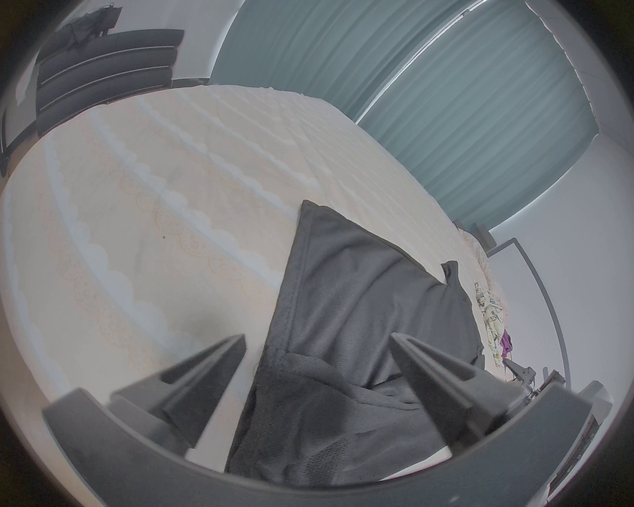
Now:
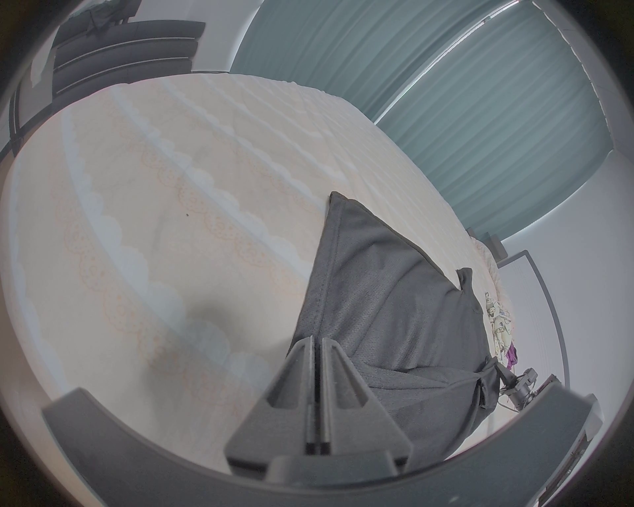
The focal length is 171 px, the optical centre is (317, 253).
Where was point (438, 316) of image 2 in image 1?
[419, 312]
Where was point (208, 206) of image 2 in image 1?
[182, 227]
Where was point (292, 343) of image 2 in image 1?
[264, 349]
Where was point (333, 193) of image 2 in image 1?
[304, 202]
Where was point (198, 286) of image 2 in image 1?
[177, 302]
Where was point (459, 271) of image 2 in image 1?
[444, 265]
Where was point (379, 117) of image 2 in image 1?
[361, 115]
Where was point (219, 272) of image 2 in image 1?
[194, 288]
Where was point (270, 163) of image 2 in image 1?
[241, 177]
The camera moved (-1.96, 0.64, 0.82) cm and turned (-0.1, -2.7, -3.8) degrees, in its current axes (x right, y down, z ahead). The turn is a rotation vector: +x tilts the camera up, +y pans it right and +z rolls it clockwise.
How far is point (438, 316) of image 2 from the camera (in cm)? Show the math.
Match in image 1: (419, 312)
Lens distortion: too large to triangulate
Depth by eye ~ 20.6 cm
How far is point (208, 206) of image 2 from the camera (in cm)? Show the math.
Match in image 1: (182, 227)
Lens distortion: too large to triangulate
Depth by eye ~ 10.7 cm
